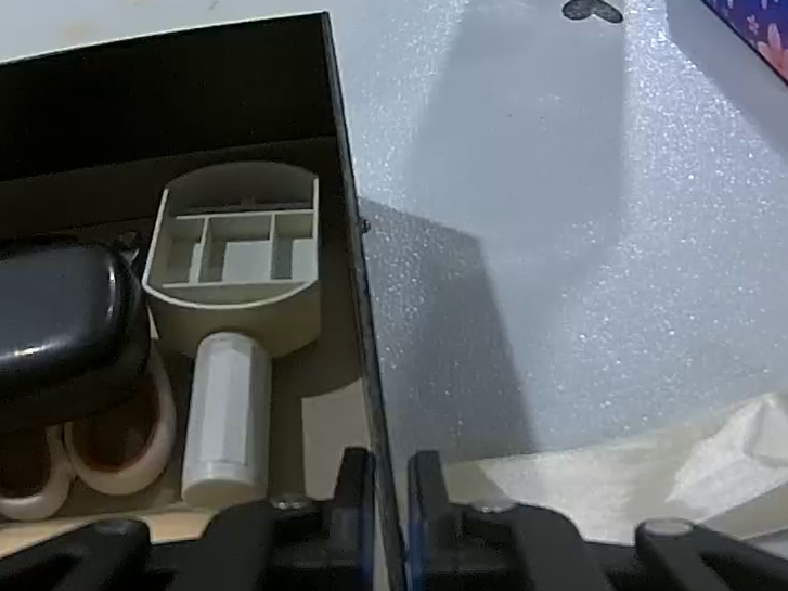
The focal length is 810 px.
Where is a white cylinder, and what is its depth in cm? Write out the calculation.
Location: (229, 418)
Edge pixels: (187, 419), (270, 423)
Span in pixels = √((270 - 187)² + (423 - 419)²) = 83 px
Real span ≈ 2.0 cm
Distance = focal length · real span / span in pixels = 810 · 2.0 / 83 = 19.5 cm
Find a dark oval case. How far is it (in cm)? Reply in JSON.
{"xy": [12, 342], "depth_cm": 17.8}
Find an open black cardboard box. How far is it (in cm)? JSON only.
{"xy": [34, 81], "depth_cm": 21.8}
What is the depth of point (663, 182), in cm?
26.5
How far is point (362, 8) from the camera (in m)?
0.352
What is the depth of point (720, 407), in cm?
20.4
